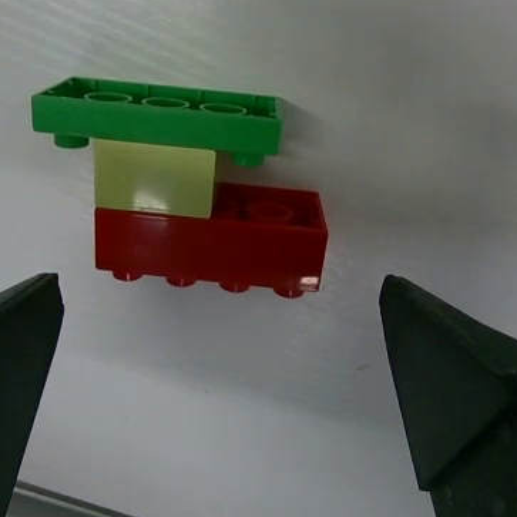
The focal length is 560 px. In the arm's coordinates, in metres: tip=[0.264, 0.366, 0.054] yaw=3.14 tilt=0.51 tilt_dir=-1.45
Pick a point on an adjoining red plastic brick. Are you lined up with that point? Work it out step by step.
Adjoining red plastic brick: pixel (264, 237)
Where the gripper would land: (221, 276)
Gap right in the image ≈ 0.012 m
Gap up in the image ≈ 0.012 m
Image right, in the arm's axes = (cos(yaw), sin(yaw)) = (cos(3.14), sin(3.14)) = (-1.000, 0.002)
Image up, in the arm's axes = (-sin(yaw), cos(yaw)) = (-0.002, -1.000)
Move = gap right × image right + gap up × image up = 0.012 × (-1.000, 0.002) + 0.012 × (-0.002, -1.000) = (-0.012, -0.012) m
New position = tip + move = (0.264, 0.366) + (-0.012, -0.012) = (0.252, 0.354) m
Distance to move = √((-0.012)² + (-0.012)²) = 0.017 m
Lined up (within 0.02 m)? 0.017 < 0.02, so yes
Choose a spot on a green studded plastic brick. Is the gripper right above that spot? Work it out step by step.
Green studded plastic brick: pixel (83, 108)
Where the gripper would land: (221, 276)
Gap right in the image ≈ -0.034 m
Gap up in the image ≈ 0.047 m
Image right, in the arm's axes = (cos(yaw), sin(yaw)) = (cos(3.14), sin(3.14)) = (-1.000, 0.002)
Image up, in the arm's axes = (-sin(yaw), cos(yaw)) = (-0.002, -1.000)
Move = gap right × image right + gap up × image up = -0.034 × (-1.000, 0.002) + 0.047 × (-0.002, -1.000) = (0.034, -0.047) m
New position = tip + move = (0.264, 0.366) + (0.034, -0.047) = (0.298, 0.319) m
Distance to move = √(0.034² + (-0.047)²) = 0.058 m
Lined up (within 0.02 m)? 0.058 ≥ 0.02, so no
